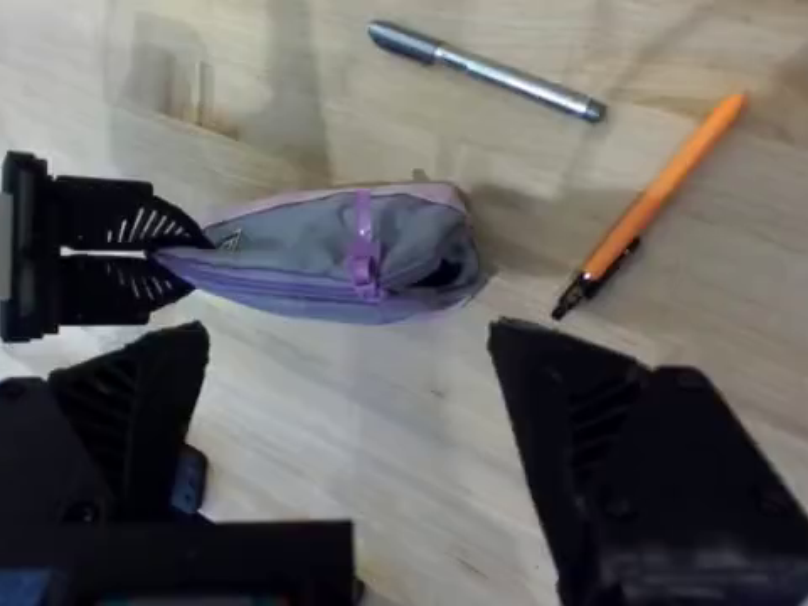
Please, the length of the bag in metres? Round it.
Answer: 0.19 metres
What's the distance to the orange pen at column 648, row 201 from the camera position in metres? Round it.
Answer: 0.32 metres
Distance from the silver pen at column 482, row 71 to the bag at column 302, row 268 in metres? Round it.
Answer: 0.15 metres
